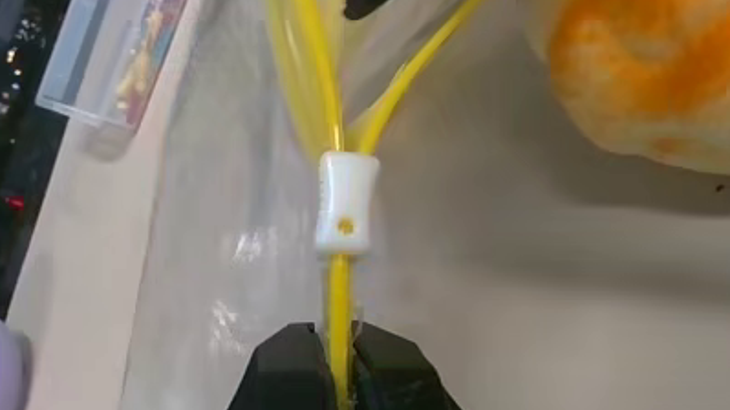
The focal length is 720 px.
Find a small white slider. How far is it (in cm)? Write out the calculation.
Location: (350, 174)
Endpoints: (343, 253), (351, 152)
Apparent size = √((351 - 343)² + (253 - 152)²) = 101 px
True size ≈ 1.3 cm
Distance from the camera = focal length · true size / apparent size = 720 · 1.3 / 101 = 9.3 cm
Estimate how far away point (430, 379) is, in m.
0.077
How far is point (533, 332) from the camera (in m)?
0.140
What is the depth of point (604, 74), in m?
0.110
